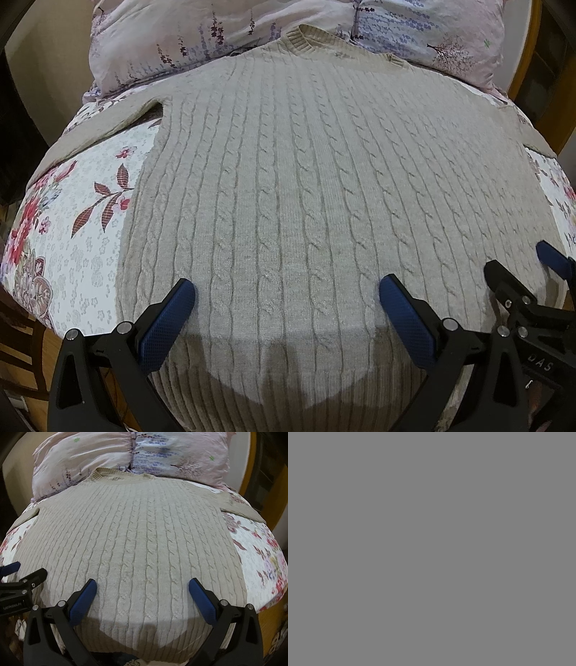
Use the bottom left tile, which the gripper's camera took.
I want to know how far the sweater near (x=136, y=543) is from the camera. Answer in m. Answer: ~0.142 m.
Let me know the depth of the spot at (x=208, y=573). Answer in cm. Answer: ~11.6 cm.
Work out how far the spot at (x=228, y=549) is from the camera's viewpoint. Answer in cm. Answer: ~13.9 cm.
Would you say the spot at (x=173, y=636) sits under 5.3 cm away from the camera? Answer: No.
